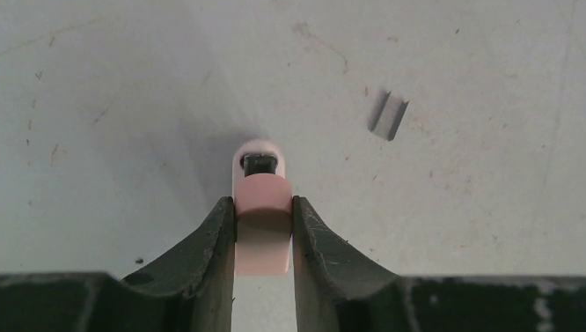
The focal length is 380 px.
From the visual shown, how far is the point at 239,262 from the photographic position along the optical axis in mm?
156

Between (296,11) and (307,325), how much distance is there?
0.601 feet

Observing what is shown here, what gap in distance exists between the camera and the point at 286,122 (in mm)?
214

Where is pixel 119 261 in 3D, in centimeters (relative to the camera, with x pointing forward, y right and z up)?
(19.0, -9.0, -4.9)

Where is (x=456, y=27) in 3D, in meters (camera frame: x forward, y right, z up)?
(0.242, 0.102, 0.087)

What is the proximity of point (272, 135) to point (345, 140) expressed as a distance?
0.043 m

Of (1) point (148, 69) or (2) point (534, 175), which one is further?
(2) point (534, 175)

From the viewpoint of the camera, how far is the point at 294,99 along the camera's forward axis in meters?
0.216

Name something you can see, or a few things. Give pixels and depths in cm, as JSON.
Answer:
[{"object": "small stapler", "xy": [263, 229], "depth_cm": 14.1}]

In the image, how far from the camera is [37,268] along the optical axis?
0.182m

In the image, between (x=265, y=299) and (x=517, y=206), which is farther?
(x=517, y=206)

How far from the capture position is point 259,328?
20.2cm

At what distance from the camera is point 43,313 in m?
0.030

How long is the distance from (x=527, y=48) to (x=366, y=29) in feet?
0.359

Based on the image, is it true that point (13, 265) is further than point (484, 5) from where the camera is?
No

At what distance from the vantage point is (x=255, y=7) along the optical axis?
216 mm

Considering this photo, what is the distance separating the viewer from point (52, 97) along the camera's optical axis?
18.9 cm

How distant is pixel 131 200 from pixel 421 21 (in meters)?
0.201
